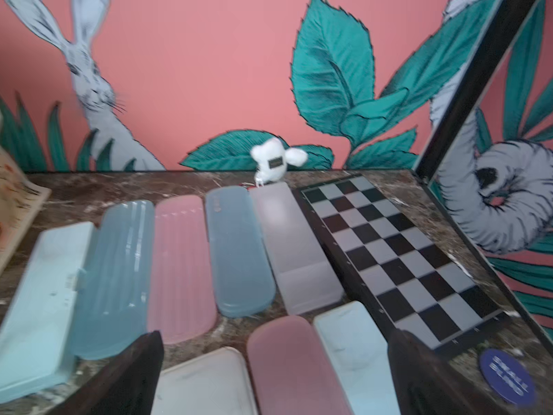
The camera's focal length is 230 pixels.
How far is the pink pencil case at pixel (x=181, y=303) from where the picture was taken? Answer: Close to 26.8 cm.
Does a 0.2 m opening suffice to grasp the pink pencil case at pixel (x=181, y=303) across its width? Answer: Yes.
